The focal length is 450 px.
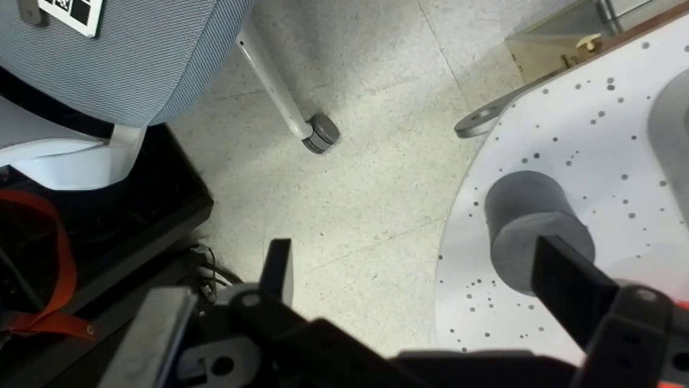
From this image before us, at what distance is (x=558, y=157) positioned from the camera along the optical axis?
0.792 ft

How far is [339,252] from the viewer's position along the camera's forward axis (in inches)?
37.36

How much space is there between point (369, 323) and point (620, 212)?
0.80 metres

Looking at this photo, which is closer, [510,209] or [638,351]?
[638,351]

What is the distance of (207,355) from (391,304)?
875 millimetres

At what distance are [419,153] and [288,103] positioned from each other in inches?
10.18

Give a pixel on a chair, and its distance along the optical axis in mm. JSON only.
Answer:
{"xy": [194, 51], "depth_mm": 402}

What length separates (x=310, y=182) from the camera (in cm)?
91.9

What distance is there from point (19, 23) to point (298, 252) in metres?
0.65

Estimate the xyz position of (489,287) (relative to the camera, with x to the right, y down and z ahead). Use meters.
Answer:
(0.090, 0.058, 0.276)

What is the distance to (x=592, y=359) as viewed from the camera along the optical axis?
8.4cm

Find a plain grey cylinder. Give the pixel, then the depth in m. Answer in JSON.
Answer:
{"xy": [516, 226], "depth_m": 0.194}

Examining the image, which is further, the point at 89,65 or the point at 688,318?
the point at 89,65

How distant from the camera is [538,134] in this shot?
240mm

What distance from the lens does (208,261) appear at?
1035mm

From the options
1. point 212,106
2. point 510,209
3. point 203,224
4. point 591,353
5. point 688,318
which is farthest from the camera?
point 203,224

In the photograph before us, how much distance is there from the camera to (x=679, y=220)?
9.24 inches

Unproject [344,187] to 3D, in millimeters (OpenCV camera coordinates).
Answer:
(-1, -13, 900)

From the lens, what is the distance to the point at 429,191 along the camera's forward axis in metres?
0.85
